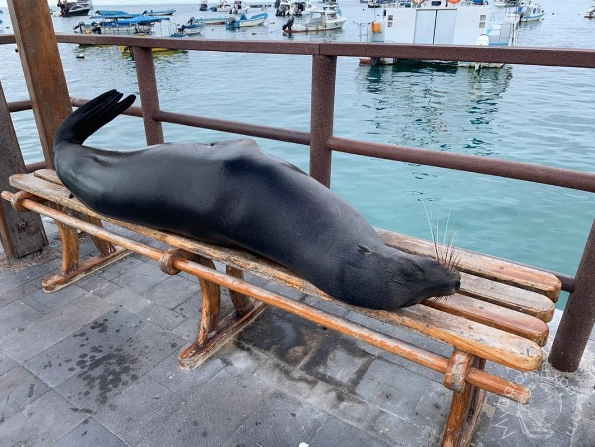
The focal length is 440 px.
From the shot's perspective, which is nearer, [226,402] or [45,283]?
[226,402]

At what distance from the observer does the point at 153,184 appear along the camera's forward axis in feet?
7.00

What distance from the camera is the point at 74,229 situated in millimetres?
3004

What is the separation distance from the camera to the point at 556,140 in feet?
44.1

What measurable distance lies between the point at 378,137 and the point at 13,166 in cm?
1259

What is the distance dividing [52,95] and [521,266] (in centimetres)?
313

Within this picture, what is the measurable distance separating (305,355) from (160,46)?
2.28 meters

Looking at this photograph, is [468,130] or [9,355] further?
[468,130]

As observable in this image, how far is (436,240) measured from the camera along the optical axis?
5.94 feet

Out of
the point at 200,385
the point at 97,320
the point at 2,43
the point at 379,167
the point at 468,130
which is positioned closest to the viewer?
the point at 200,385

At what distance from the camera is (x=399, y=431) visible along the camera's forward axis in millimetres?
1856

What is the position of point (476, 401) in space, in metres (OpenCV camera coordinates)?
(0.75, 0.75, 1.86)

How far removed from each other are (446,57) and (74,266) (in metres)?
2.66

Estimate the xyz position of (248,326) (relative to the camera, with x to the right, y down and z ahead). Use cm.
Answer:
(-28, 59, 256)

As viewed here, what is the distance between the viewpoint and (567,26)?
5369 cm

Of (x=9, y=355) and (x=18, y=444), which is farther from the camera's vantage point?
(x=9, y=355)

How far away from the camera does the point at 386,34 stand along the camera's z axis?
26312 millimetres

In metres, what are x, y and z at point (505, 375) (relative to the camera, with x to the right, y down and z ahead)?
(1.02, 0.74, 2.16)

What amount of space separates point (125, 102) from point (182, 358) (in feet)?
5.54

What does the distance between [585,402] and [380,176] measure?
970cm

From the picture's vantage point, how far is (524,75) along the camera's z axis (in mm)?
24922

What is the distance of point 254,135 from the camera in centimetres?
296

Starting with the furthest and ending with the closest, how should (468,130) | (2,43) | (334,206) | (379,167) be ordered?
(468,130) → (379,167) → (2,43) → (334,206)
